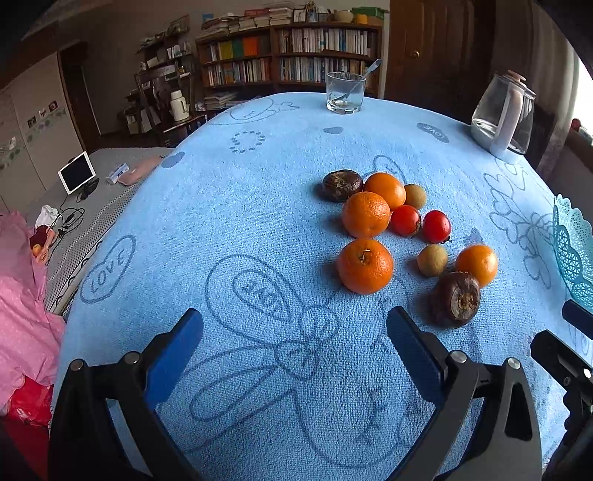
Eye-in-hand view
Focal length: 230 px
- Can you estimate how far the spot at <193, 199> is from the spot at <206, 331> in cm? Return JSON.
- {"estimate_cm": 13.8}
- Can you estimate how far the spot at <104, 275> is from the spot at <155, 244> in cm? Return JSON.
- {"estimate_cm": 6.2}
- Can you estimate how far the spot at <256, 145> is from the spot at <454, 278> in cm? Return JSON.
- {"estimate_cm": 26.7}
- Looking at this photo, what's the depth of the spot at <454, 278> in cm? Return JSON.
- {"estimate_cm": 12.8}
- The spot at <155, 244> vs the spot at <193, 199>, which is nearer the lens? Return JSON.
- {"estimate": "spot at <155, 244>"}
